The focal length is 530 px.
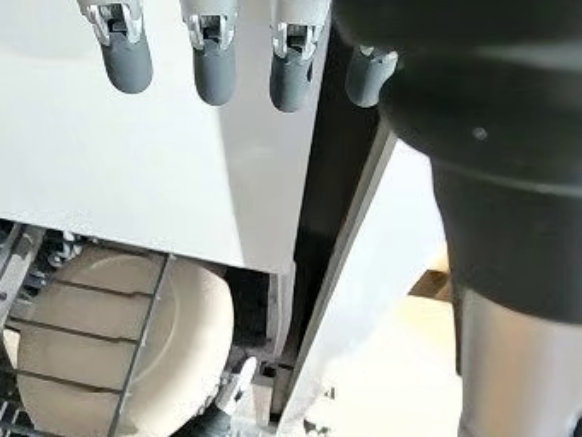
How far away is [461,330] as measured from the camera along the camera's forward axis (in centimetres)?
8.0

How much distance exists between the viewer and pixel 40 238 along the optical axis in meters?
0.390

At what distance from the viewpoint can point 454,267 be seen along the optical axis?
0.240ft

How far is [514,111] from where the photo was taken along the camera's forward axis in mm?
52

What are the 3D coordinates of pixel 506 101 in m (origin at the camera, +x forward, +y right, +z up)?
(0.052, 0.020, 0.011)

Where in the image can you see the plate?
(111, 345)

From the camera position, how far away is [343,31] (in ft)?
0.214

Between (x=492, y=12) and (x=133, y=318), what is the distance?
0.440m

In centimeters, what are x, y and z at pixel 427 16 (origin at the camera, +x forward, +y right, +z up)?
(5.3, 1.3, 1.9)

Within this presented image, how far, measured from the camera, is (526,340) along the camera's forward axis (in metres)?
0.069

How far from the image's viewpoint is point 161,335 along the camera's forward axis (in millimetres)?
443

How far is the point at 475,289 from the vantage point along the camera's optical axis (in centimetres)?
7.0
